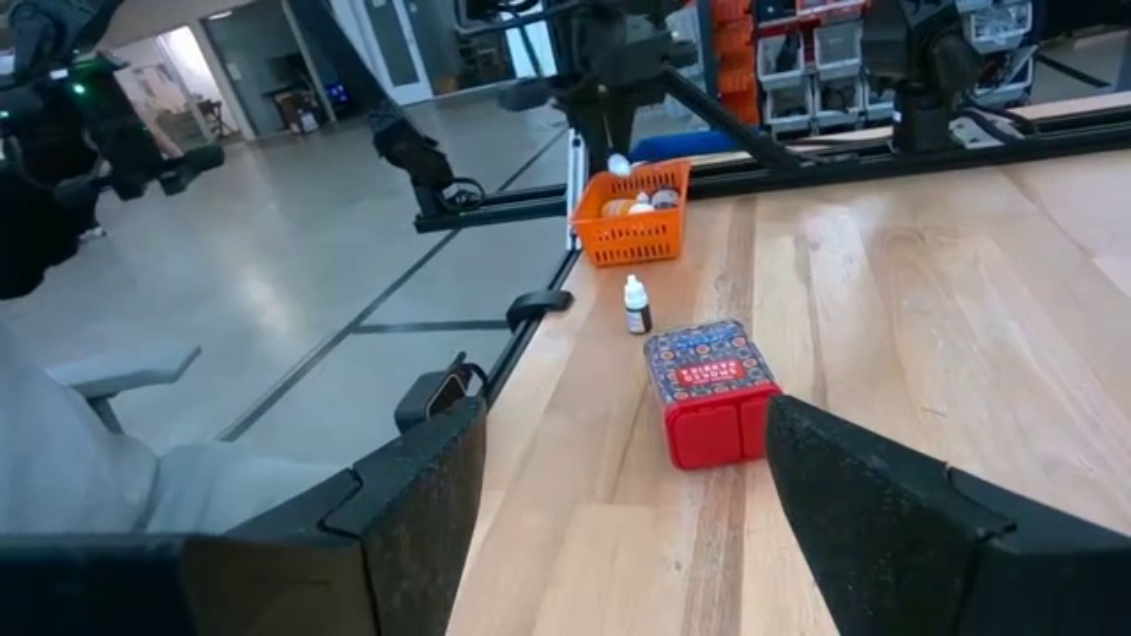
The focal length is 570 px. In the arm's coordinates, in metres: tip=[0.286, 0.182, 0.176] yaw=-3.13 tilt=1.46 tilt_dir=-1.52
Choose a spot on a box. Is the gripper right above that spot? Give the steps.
Box: pixel (711, 389)
Going straight down, the gripper lands: below the image
Offset right in the image ≈ 0.036 m
Offset up in the image ≈ 0.177 m
Image right, in the arm's axes = (cos(yaw), sin(yaw)) = (cos(-3.13), sin(-3.13)) = (-1.000, -0.012)
Image up, in the arm's axes = (-sin(yaw), cos(yaw)) = (0.012, -1.000)
Move = offset right · image right + offset up · image up = 0.036 · (-1.000, -0.012) + 0.177 · (0.012, -1.000) = (-0.034, -0.177) m
New position = tip + move = (0.286, 0.182) + (-0.034, -0.177) = (0.252, 0.005) m
Length of the move = √((-0.034)² + (-0.177)²) = 0.180 m
Lined up (within 0.02 m)? 0.180 ≥ 0.02, so no
